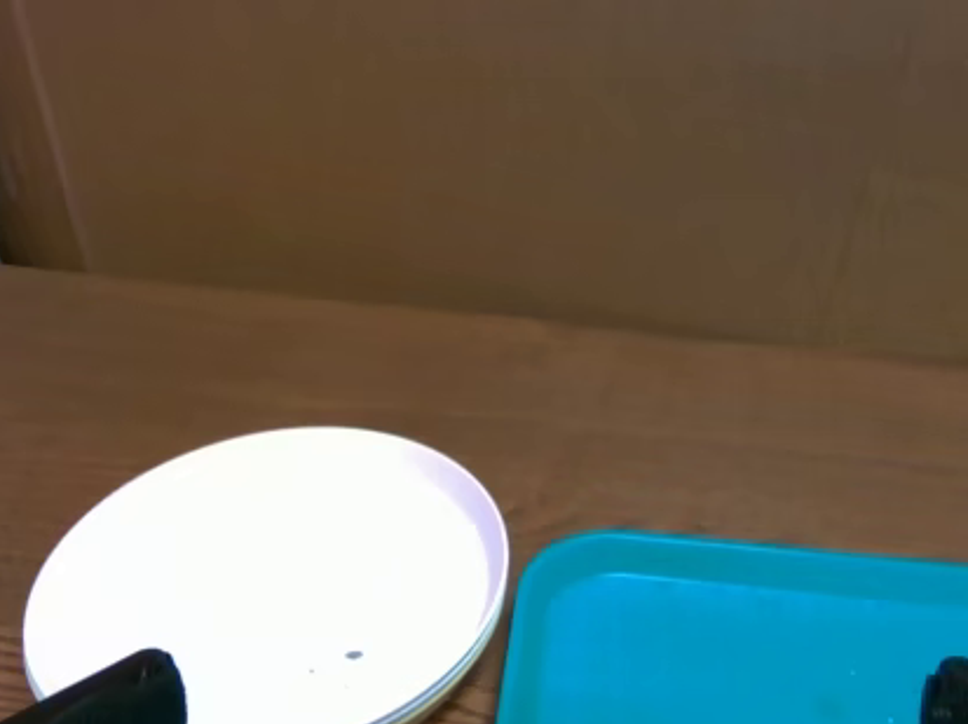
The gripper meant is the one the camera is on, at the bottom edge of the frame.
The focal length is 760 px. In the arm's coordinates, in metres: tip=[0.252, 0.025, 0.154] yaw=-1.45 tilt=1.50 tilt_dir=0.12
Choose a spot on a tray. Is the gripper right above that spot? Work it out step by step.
Tray: pixel (720, 664)
Going straight down, the gripper lands: below the picture
Gap right in the picture ≈ 0.084 m
Gap up in the picture ≈ 0.159 m
Picture right, in the arm's axes = (cos(yaw), sin(yaw)) = (cos(-1.45), sin(-1.45)) = (0.121, -0.993)
Picture up, in the arm's axes = (-sin(yaw), cos(yaw)) = (0.993, 0.121)
Move = gap right × picture right + gap up × picture up = 0.084 × (0.121, -0.993) + 0.159 × (0.993, 0.121) = (0.168, -0.064) m
New position = tip + move = (0.252, 0.025) + (0.168, -0.064) = (0.420, -0.039) m
Length of the move = √(0.168² + (-0.064)²) = 0.180 m
Lined up (within 0.02 m)? 0.180 ≥ 0.02, so no
